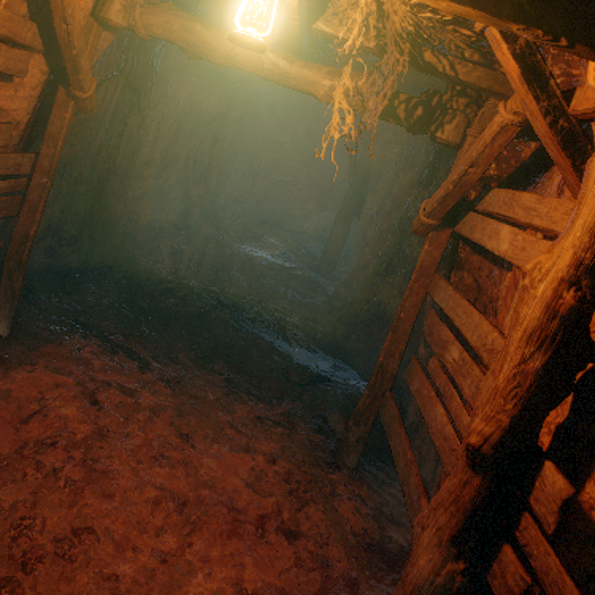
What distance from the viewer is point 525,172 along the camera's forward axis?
4.57 metres

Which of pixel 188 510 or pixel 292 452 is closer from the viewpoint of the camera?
pixel 188 510

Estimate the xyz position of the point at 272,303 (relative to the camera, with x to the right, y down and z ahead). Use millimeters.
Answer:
(-533, 57, 10388)

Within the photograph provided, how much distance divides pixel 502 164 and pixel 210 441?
3.98 metres

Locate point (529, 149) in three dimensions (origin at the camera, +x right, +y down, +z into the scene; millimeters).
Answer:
(2071, -1348, 4537)

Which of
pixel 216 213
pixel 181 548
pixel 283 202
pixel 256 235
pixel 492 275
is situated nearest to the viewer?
pixel 181 548

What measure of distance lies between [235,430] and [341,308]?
532 centimetres

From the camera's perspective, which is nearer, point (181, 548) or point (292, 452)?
point (181, 548)

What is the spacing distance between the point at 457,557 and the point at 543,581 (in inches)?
20.4

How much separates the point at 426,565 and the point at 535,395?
114cm

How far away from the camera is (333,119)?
4.04 metres

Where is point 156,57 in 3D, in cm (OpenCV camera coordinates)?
(-234, -398, 777)

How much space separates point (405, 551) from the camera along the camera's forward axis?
16.8 ft

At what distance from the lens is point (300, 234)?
19.4 metres

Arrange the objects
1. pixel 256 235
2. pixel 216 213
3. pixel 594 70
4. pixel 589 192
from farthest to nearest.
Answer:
pixel 216 213, pixel 256 235, pixel 594 70, pixel 589 192

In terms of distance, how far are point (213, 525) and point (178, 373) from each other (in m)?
2.32

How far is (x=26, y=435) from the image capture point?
14.8 feet

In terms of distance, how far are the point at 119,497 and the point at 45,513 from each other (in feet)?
1.94

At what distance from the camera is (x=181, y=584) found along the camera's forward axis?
12.8ft

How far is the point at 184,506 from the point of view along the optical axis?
15.0ft

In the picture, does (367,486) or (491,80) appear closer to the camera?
(491,80)

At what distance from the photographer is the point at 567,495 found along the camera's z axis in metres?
2.59

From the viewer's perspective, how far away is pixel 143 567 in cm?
390
